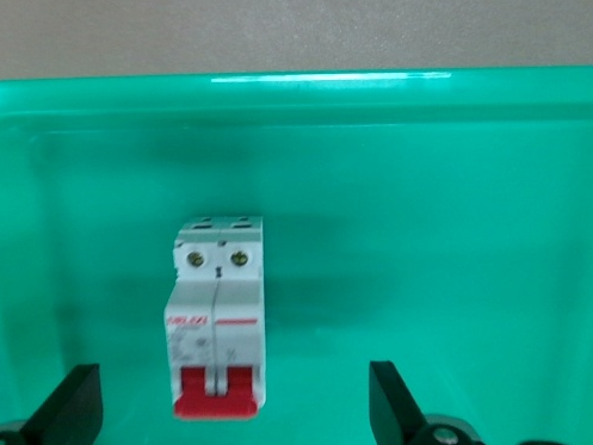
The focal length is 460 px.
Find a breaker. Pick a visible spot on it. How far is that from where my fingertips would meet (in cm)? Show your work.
Where the fingertips would meet: at (235, 371), depth ≈ 16.4 cm
Breaker: at (216, 306), depth ≈ 17.7 cm
Forward = object depth - fingertip depth = 17.7 - 16.4 = 1.3 cm
Right of the fingertips ≈ -0.8 cm
Down from the fingertips ≈ -2.0 cm
Total distance = √(forward² + right² + down²) = √(1.3² + (-0.8)² + (-2.0)²) = 2.5 cm
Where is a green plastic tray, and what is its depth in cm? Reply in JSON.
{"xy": [451, 212], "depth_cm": 22.1}
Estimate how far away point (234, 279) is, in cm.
19.3
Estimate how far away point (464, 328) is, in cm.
23.9
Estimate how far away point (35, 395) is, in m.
0.235
